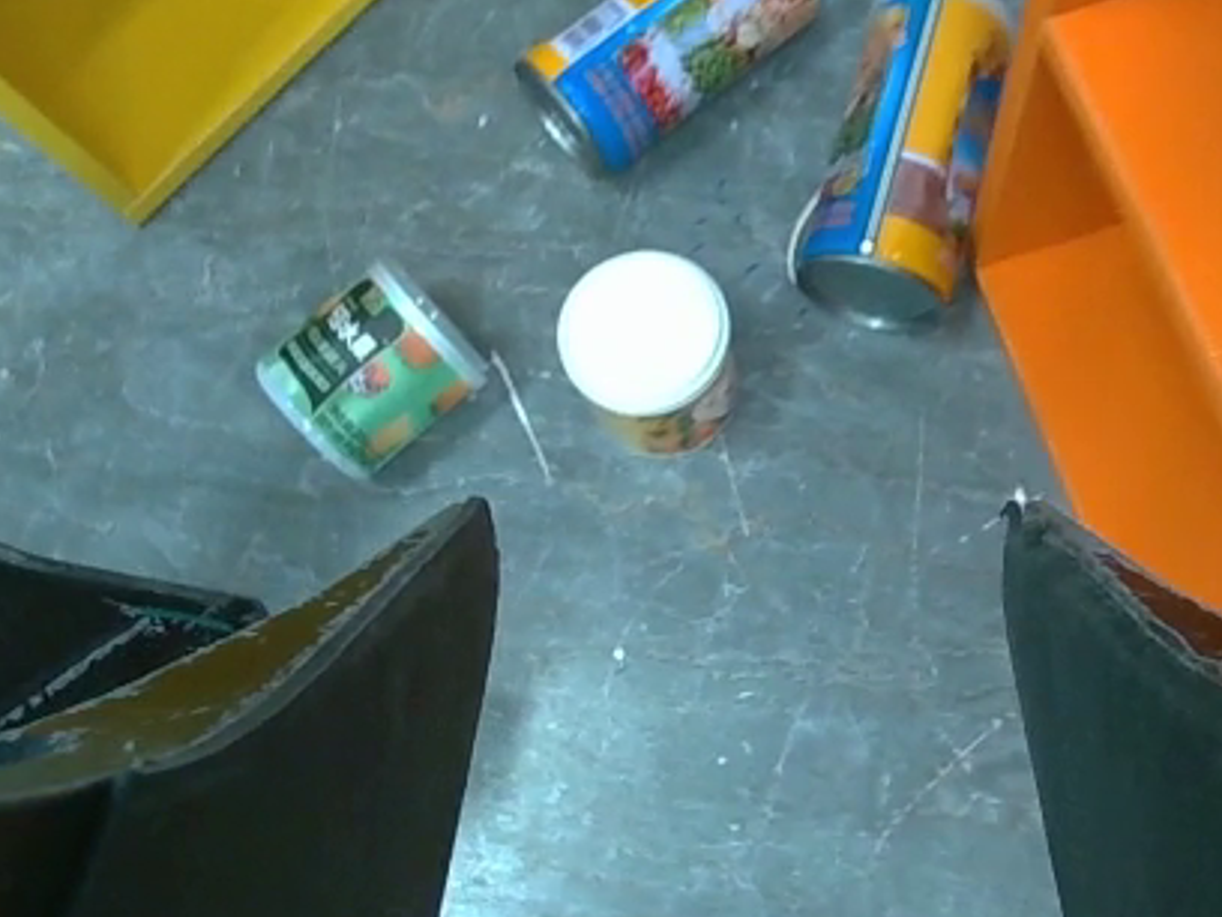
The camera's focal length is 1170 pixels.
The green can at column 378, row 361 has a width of 0.072m.
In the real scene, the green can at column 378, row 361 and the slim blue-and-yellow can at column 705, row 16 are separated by 0.203m, point to point.
